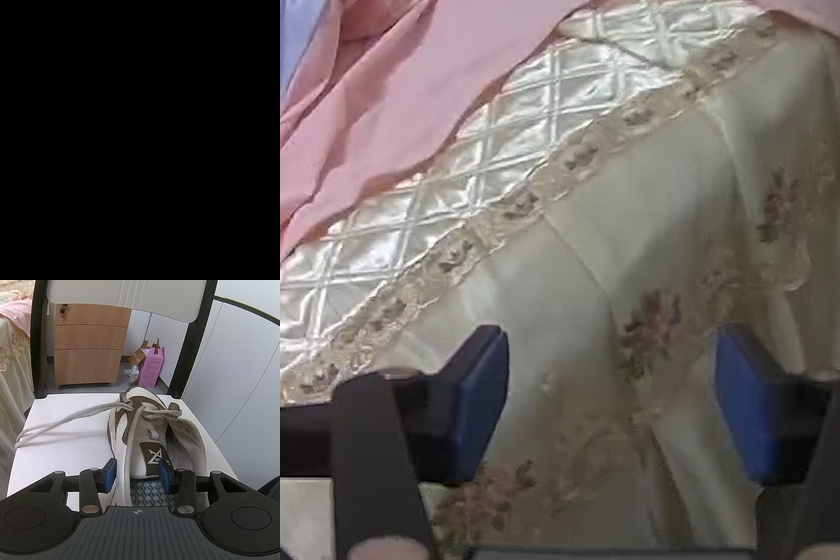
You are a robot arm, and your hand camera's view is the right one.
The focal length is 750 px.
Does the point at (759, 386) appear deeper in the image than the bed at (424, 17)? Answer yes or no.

No

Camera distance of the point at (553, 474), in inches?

Roughly 17.9 in from the viewpoint.

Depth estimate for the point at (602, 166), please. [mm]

Close to 479 mm.

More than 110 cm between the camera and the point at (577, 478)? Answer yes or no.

No

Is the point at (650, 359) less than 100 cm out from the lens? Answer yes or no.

Yes

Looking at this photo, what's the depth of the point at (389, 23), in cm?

About 67.3 cm from the camera.

